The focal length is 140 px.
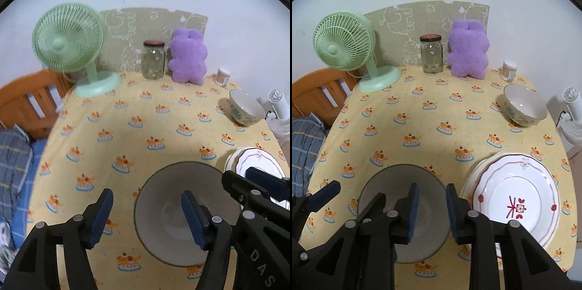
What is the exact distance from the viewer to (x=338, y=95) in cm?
58.8

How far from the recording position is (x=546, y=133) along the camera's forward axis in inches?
11.89

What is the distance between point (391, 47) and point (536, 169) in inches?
24.05

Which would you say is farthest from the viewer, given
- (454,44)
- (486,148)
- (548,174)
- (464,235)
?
(454,44)

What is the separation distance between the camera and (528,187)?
0.205 meters

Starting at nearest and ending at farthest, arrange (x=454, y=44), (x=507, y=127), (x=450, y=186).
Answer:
(x=450, y=186), (x=507, y=127), (x=454, y=44)

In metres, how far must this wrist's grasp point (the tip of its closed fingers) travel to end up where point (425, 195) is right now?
0.043

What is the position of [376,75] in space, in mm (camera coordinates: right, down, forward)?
(-220, -259, 427)

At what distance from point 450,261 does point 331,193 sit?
20.9 centimetres

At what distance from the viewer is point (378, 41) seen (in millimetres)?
399

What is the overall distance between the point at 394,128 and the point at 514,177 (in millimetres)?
280

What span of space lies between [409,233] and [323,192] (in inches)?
4.71

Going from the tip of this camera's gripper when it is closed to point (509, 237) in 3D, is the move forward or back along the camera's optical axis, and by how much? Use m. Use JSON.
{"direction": "back", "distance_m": 0.072}

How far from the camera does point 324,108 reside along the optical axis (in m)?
0.660

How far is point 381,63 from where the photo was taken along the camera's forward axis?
0.491m

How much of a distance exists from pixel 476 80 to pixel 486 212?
404 mm

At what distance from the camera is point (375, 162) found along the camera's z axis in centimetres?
27.3

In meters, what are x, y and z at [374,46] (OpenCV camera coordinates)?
(-0.169, -0.276, 0.279)

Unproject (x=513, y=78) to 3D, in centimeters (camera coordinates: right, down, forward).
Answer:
(29.3, -25.7, 42.4)

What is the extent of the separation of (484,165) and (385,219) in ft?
0.614

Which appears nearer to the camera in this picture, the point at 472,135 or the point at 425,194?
the point at 425,194

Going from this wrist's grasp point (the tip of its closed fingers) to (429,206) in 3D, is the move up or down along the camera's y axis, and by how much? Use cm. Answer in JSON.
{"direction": "down", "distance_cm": 3.2}

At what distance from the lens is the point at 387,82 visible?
1.381 ft

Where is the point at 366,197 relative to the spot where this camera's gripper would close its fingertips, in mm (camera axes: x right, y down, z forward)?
(-95, 30, 39)

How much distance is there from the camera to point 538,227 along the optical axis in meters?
0.158

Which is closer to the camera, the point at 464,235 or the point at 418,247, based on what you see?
the point at 464,235
